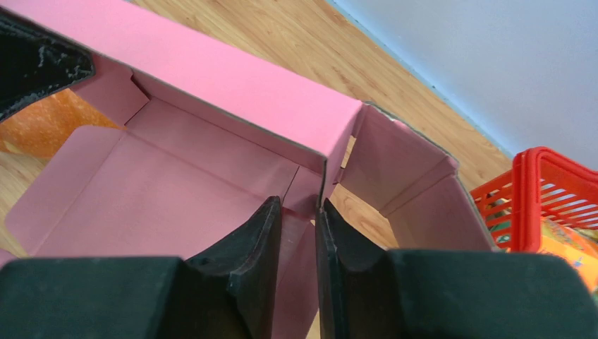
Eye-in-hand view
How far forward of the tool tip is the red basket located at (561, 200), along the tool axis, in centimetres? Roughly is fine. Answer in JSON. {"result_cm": 13}
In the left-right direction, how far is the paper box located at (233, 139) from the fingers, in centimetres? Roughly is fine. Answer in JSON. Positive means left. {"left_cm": 3}
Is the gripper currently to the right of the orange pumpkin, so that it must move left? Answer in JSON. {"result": true}
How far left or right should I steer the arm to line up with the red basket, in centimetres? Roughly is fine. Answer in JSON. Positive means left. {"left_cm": -34}
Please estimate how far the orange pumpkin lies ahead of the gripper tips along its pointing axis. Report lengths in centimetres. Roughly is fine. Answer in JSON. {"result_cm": 15}
